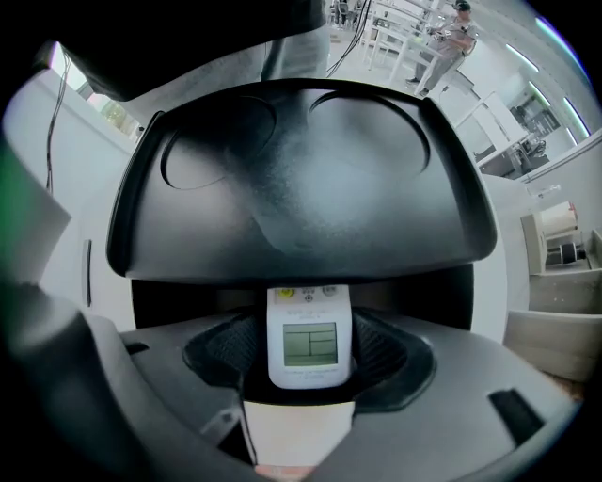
**Question:** how far is the white remote control located at (303, 340) from the black storage tray located at (301, 188) in real life
(in centimetres)
**Answer:** ~7.6 cm

**Question:** Say the depth of the white remote control located at (303, 340). (in centimetres)
**Answer:** ~6.6 cm

**Question:** Find out if the spot at (274, 350) is farther than 3 cm from the camera
Return a boolean.
**Answer:** true

**Question:** Estimate depth: the spot at (346, 277). (in centimetres)
**Answer:** ~5.7 cm

**Question:** Please report the distance between the lens and the black storage tray located at (301, 188). (in centimetres)
**Answer:** ~6.2 cm

**Question:** What distance is the spot at (426, 202) from the camera at? (in centimetres)
**Answer:** ~6.1 cm

**Question:** Please report the distance between the lens and the spot at (330, 337). (in centimetres)
**Answer:** ~6.7 cm

